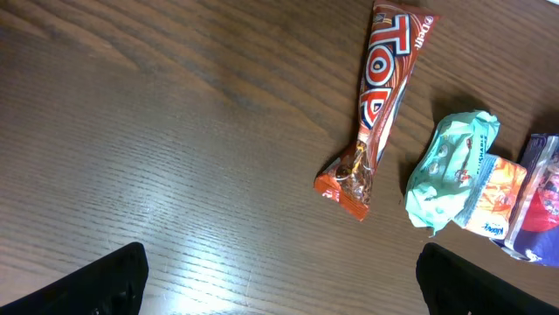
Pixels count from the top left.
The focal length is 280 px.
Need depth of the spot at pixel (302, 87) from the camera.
Approx. 240 mm.

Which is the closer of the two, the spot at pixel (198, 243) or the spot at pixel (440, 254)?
The spot at pixel (440, 254).

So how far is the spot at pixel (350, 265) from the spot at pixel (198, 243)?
Approx. 150 mm.

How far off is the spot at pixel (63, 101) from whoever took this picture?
Approx. 210 mm.

